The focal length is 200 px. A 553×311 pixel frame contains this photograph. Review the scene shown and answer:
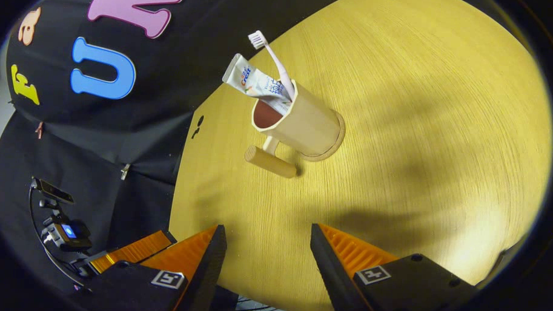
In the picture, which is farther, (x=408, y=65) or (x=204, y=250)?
(x=408, y=65)

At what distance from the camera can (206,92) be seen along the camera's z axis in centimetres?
70.7

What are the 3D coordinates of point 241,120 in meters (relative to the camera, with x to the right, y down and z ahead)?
(-0.086, -0.099, 0.477)

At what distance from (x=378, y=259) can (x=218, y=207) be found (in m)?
0.390

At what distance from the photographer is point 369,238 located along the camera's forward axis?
0.174 meters

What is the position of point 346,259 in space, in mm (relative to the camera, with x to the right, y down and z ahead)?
(42, 69, 94)

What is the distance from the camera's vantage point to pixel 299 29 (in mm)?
437

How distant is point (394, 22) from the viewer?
0.219 meters

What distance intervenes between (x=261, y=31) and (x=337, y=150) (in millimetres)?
481

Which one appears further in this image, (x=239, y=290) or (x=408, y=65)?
(x=239, y=290)

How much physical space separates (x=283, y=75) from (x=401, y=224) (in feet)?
0.719

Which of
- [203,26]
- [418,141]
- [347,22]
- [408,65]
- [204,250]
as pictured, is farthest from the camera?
[203,26]

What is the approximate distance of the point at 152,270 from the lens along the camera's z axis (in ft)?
0.217

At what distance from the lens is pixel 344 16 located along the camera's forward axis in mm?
322

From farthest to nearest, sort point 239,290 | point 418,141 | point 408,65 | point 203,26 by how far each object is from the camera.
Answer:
point 203,26
point 239,290
point 408,65
point 418,141

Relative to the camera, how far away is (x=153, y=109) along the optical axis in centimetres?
72.4

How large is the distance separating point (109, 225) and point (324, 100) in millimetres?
1290

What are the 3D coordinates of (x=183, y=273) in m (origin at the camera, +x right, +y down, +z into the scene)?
(-0.047, 0.073, 0.077)

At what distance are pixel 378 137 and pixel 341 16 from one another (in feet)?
1.205

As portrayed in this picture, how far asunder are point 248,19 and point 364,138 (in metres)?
0.484

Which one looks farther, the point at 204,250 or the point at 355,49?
the point at 355,49

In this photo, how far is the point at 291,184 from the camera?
0.947 ft

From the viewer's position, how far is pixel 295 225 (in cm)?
25.0
